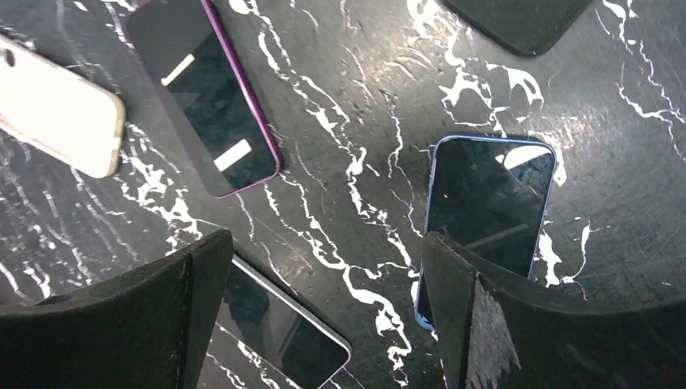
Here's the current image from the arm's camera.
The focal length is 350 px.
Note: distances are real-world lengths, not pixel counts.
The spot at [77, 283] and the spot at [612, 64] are 49.1 centimeters apart.
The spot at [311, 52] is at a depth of 23.3 centimeters.
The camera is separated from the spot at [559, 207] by 22.2 centimeters.
